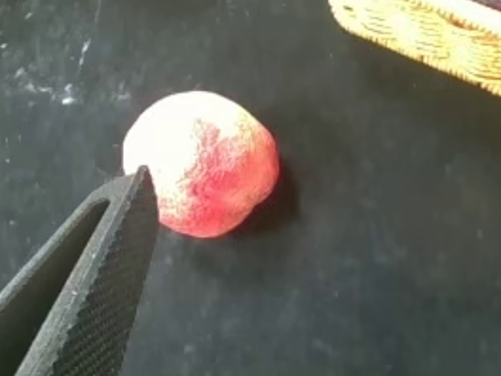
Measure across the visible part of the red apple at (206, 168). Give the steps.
Actual size ≈ 6.8 cm
Opposite edges: (147, 109), (250, 212)
Size in the image = sqrt((250 - 147)^2 + (212 - 109)^2) = 146 px
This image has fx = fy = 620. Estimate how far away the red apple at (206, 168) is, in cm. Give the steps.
Distance from the camera = focal length * actual size / size in the image = 620 * 6.8 / 146 = 28.9 cm
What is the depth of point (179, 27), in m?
0.37
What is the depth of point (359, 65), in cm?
32.5
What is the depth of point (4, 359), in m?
0.09
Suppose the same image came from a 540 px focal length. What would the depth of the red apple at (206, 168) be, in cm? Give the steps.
Distance from the camera = focal length * actual size / size in the image = 540 * 6.8 / 146 = 25.2 cm
